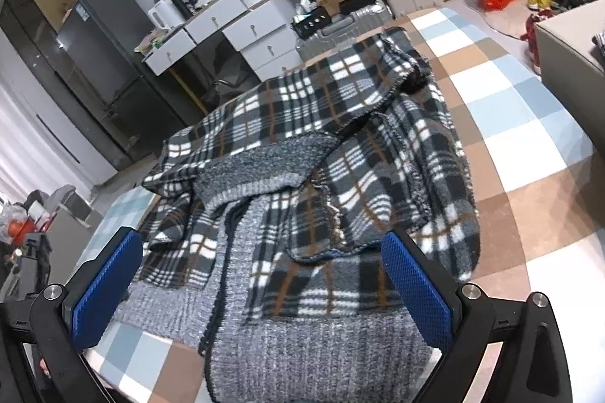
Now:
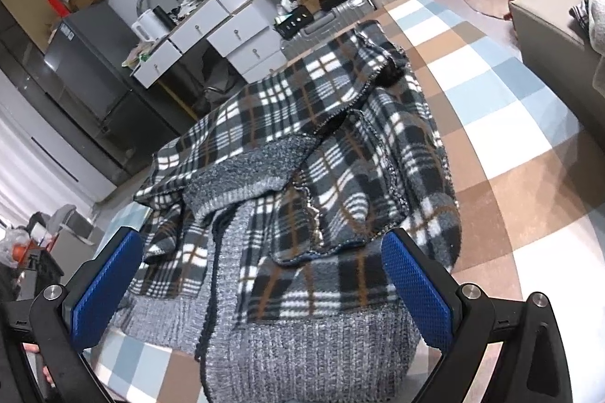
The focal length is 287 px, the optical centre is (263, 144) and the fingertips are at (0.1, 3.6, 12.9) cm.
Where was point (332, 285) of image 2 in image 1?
[352, 284]
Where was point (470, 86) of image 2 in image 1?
[492, 101]
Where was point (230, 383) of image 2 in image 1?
[236, 380]
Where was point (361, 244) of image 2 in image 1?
[380, 245]
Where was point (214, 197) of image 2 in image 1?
[227, 188]
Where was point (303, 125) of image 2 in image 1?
[325, 124]
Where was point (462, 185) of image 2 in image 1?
[481, 196]
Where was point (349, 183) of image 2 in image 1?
[373, 185]
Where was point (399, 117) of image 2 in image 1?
[424, 124]
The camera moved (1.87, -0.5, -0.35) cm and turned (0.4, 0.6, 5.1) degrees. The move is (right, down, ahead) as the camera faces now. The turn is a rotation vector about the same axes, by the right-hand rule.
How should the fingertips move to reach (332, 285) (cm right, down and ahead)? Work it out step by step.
Same point in image 1: (352, 284)
Lens distortion: too large to triangulate
Depth by eye ≈ 16.6 cm
Right of the camera ≈ 4.5 cm
Down from the camera ≈ 9.1 cm
From the fingertips = (right, down, depth) − fingertips = (4.5, 9.1, 16.6) − (0.1, 3.6, 12.9) = (4.4, 5.5, 3.7) cm
Would closing now pinch that exact spot? no
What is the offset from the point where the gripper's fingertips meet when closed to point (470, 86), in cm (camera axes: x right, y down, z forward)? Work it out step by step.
Same point in image 1: (492, 101)
Lens distortion: too large to triangulate
Depth by eye ≈ 22.2 cm
Right of the camera ≈ 20.2 cm
Down from the camera ≈ -5.6 cm
From the fingertips = (right, down, depth) − fingertips = (20.2, -5.6, 22.2) − (0.1, 3.6, 12.9) = (20.1, -9.2, 9.3) cm
Would closing now pinch that exact spot? no
